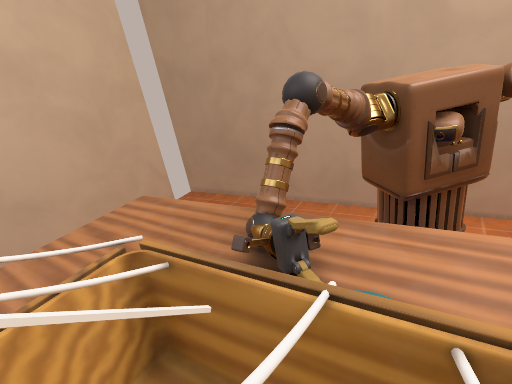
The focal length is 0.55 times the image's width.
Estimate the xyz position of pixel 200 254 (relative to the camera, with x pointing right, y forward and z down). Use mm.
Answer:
(-55, 284, 62)

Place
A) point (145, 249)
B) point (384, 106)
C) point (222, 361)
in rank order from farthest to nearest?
1. point (384, 106)
2. point (145, 249)
3. point (222, 361)

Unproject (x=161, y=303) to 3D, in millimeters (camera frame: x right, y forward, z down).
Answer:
(-109, 331, 129)

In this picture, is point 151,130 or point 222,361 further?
point 151,130

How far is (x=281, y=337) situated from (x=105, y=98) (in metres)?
2.499

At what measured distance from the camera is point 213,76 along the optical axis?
7.733 feet

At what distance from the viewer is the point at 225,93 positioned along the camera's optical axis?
2364 mm

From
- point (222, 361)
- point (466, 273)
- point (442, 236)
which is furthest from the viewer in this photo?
point (442, 236)

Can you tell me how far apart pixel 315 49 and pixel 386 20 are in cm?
43.2

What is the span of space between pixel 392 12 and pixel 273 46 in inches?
29.85

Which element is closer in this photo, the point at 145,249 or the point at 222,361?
the point at 222,361

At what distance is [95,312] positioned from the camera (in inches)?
5.93

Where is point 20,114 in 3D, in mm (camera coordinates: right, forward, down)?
(-1489, 1809, -490)

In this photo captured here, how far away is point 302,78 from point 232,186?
7.260 ft

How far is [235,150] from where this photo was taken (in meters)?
2.555

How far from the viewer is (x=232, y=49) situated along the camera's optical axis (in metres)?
2.170

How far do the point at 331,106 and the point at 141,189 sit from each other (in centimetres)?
227.7

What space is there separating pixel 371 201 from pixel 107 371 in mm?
2053

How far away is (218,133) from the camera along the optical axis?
2.577m

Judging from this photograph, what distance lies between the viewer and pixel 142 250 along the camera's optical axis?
1.045 ft

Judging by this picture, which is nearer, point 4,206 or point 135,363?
point 135,363

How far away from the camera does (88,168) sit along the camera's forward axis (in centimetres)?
217.9

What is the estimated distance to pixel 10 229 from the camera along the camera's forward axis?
180.4 cm
